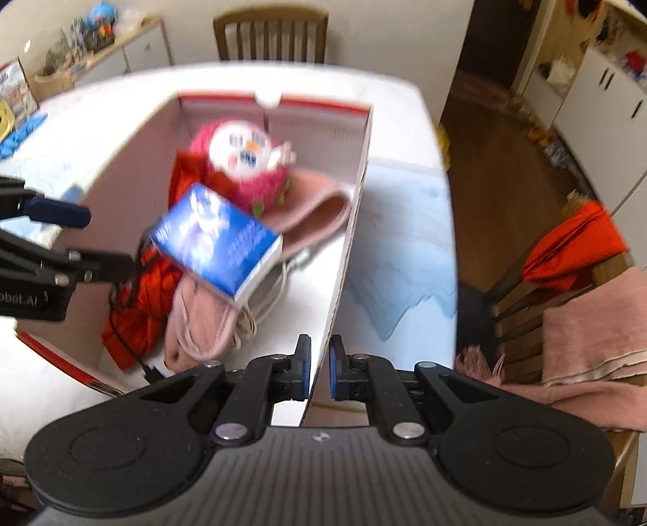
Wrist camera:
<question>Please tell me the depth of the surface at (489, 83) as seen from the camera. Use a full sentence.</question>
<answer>Along the camera's viewing axis, the surface at (489, 83) is 220.4 centimetres out.</answer>
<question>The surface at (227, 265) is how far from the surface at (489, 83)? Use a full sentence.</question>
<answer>The real-world distance between the surface at (489, 83) and the surface at (227, 265) is approximately 321.8 centimetres.</answer>
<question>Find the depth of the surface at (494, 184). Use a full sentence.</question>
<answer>The depth at the surface at (494, 184) is 143.0 centimetres.</answer>
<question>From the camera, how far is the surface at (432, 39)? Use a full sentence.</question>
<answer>From the look of it, the surface at (432, 39) is 89.3 centimetres from the camera.</answer>
